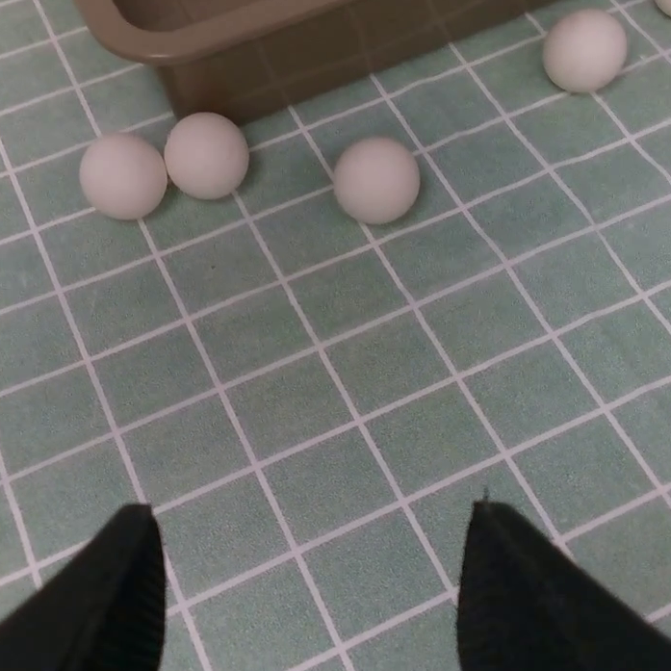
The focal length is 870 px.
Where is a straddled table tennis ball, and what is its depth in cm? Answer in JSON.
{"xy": [584, 41], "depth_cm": 42.3}
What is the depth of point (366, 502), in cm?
35.2
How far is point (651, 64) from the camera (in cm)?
46.0
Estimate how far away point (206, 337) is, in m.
0.390
